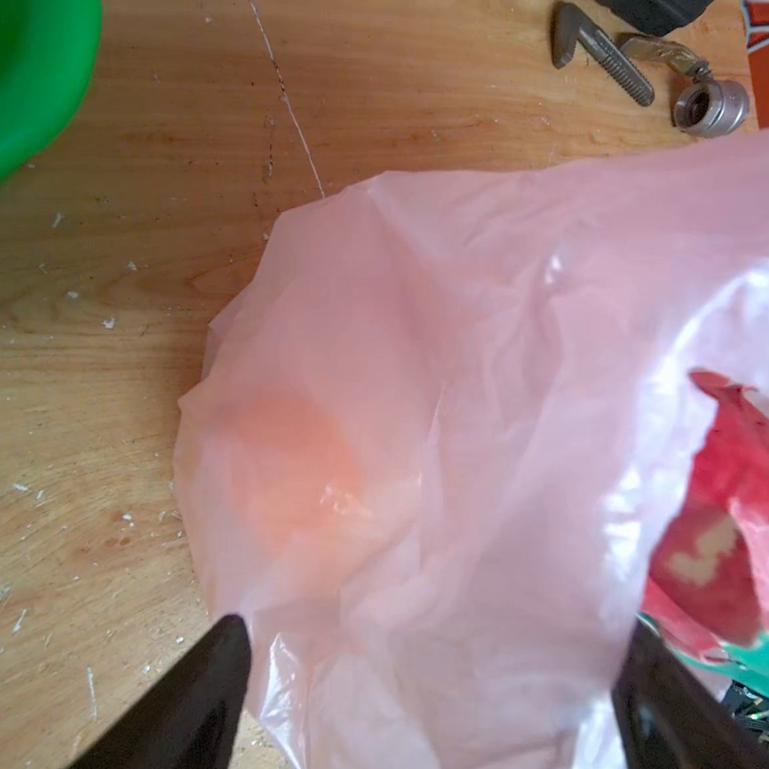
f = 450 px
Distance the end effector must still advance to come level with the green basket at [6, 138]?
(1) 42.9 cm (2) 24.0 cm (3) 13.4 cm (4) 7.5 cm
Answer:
4
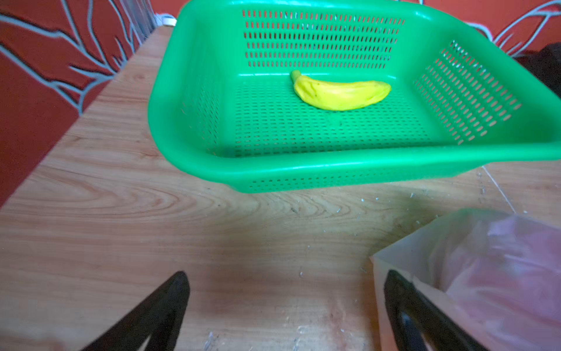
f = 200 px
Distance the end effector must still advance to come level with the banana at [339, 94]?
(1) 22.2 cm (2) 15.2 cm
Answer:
1
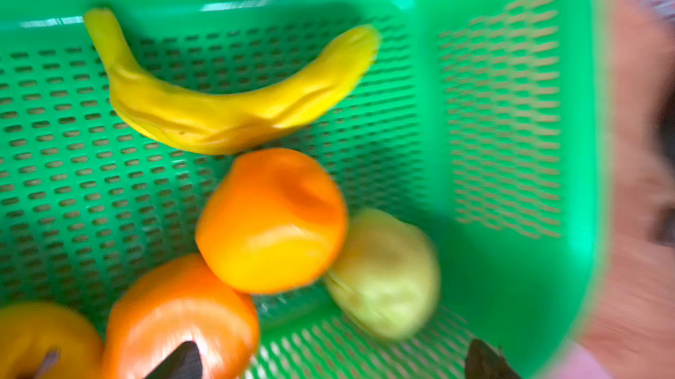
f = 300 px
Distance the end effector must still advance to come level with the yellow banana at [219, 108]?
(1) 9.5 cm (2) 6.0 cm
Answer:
1
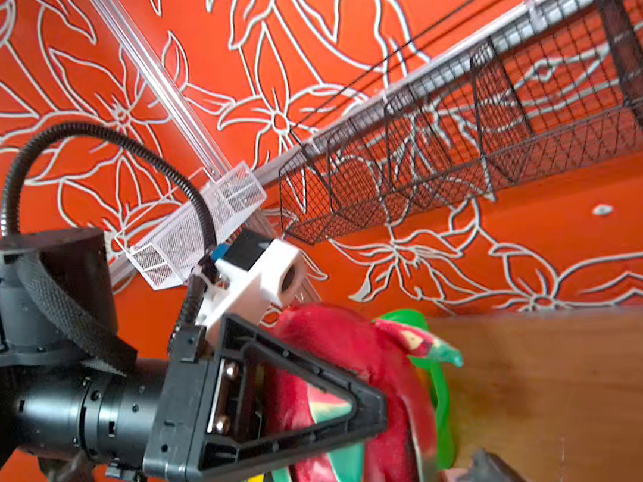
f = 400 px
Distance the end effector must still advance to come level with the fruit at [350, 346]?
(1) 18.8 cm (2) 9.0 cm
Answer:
2
